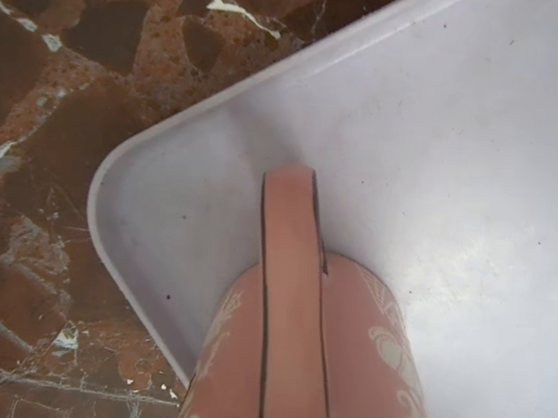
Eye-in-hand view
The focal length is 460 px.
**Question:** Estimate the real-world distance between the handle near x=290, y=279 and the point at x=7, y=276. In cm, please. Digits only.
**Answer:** 14.6

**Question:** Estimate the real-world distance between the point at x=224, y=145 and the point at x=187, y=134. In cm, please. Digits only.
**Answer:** 1.4

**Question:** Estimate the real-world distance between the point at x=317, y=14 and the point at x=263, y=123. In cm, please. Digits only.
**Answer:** 4.2

